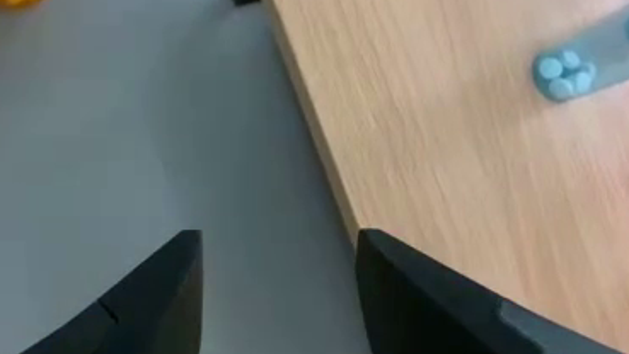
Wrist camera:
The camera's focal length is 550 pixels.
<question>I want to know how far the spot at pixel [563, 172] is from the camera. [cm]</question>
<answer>Roughly 22.9 cm.</answer>
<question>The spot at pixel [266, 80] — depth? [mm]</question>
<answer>It's 247 mm away.</answer>
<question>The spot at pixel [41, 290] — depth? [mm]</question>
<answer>Maybe 208 mm.</answer>
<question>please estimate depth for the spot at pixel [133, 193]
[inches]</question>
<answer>Close to 8.8 in.</answer>
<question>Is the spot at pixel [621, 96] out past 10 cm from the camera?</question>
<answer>yes</answer>
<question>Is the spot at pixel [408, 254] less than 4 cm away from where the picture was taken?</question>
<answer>no</answer>
